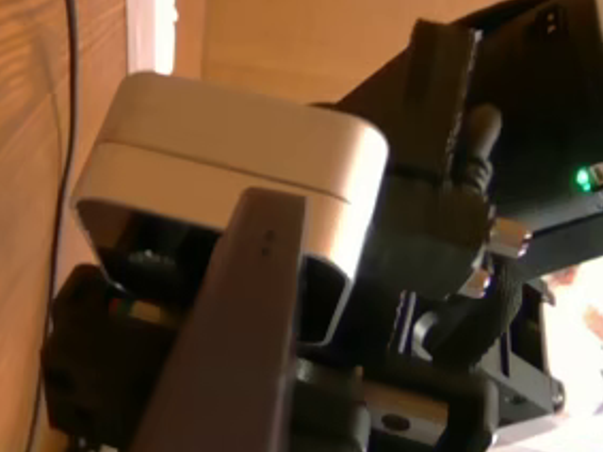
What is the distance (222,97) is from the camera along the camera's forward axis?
10.4 cm

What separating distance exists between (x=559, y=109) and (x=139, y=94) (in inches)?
4.25

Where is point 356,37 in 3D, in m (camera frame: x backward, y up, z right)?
(-0.869, 0.225, 0.062)

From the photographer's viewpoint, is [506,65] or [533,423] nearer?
[506,65]

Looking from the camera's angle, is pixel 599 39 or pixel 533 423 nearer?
pixel 599 39

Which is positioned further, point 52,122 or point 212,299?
point 52,122

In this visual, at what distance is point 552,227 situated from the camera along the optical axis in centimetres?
20.3

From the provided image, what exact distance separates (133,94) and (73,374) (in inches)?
2.67

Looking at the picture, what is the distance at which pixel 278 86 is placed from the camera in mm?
904

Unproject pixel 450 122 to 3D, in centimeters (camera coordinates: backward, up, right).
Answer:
(-11.8, 1.6, 2.3)

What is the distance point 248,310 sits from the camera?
2.96 inches

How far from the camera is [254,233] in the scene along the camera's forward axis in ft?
0.28

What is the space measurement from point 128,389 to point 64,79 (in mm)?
308

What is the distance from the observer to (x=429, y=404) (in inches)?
6.09

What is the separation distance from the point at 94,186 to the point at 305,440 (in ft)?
0.23

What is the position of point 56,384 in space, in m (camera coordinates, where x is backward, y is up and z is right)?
(-0.144, -0.035, -0.054)

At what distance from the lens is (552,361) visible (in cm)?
25.9

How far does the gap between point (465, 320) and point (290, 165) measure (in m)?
0.14

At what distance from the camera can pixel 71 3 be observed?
1.232ft

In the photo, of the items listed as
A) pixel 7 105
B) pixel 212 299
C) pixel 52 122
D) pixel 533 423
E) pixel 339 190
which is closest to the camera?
pixel 212 299

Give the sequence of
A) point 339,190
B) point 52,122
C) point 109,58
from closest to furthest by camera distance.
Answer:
point 339,190 < point 52,122 < point 109,58

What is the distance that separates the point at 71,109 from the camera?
410 mm

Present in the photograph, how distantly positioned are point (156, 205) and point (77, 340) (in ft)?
0.20
